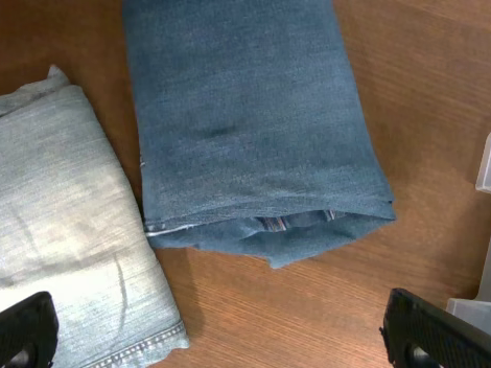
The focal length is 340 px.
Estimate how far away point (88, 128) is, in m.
0.283
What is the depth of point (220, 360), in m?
0.291
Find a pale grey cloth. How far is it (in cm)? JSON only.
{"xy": [36, 230], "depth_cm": 26.5}
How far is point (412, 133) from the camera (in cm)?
32.2
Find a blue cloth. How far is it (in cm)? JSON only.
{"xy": [265, 183], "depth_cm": 25.1}
